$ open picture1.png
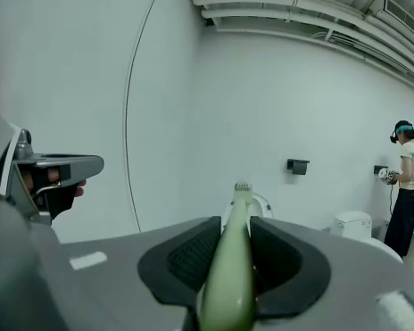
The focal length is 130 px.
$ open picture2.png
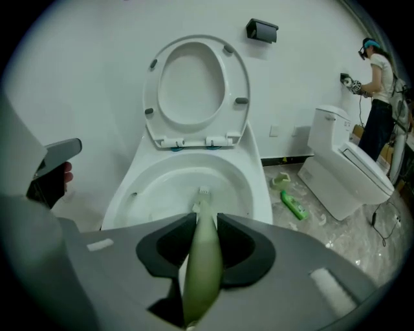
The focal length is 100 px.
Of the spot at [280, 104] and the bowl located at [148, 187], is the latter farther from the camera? no
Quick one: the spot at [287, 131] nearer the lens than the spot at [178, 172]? no
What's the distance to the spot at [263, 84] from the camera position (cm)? 45.1 centimeters
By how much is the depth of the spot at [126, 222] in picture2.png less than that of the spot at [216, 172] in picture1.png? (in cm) 105.0 centimeters
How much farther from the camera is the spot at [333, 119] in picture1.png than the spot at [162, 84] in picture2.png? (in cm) 61.6 centimeters
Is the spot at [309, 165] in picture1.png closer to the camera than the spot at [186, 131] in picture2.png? no
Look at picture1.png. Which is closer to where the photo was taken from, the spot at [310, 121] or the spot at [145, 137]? the spot at [145, 137]
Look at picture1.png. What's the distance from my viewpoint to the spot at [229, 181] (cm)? 119.5 centimeters
